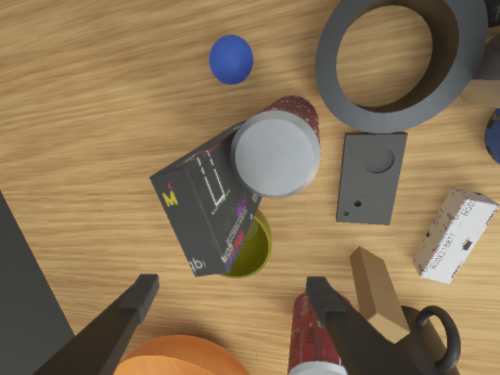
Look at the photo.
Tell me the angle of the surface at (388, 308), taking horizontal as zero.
About 90 degrees.
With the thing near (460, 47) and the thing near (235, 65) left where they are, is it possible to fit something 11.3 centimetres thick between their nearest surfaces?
No.
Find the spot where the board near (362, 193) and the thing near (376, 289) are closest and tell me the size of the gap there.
About 3.2 centimetres.
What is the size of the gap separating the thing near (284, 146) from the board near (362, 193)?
About 2.6 centimetres.
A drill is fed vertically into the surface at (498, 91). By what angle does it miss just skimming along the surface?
About 0 degrees.
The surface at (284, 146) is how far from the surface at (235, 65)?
About 11.9 centimetres.
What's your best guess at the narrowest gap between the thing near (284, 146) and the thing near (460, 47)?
About 1.0 centimetres.
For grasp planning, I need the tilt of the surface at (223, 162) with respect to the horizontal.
About 90 degrees.
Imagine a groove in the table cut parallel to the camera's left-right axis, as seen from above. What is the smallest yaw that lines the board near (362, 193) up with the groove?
About 88 degrees.
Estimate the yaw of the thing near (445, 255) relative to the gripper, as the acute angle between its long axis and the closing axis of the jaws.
About 83 degrees.
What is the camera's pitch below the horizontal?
About 66 degrees.
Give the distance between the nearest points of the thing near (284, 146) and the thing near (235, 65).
About 3.2 centimetres.
